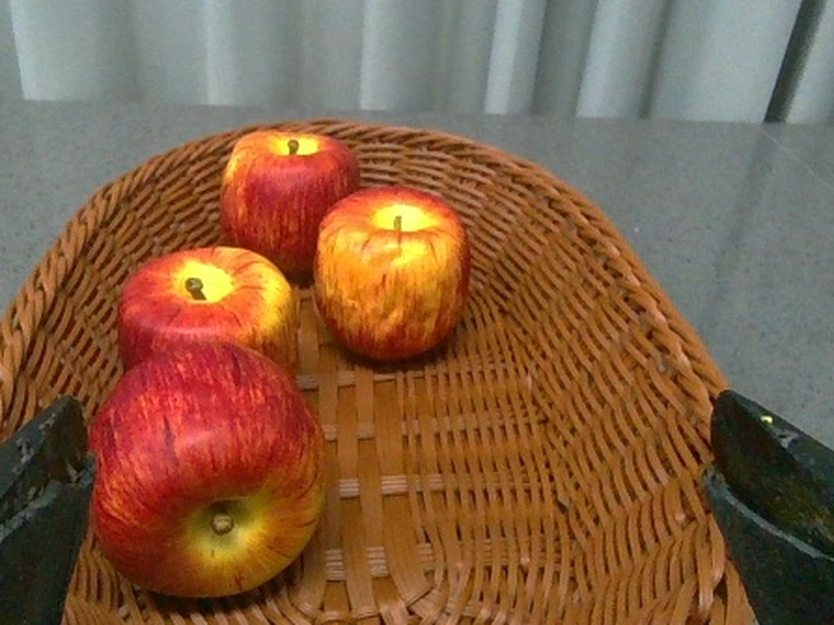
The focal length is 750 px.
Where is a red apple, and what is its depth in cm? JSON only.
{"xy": [204, 433], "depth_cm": 19.6}
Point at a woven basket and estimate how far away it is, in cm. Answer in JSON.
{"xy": [519, 530], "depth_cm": 25.3}
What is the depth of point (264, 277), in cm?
28.1
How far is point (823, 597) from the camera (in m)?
0.078
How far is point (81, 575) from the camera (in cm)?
21.7
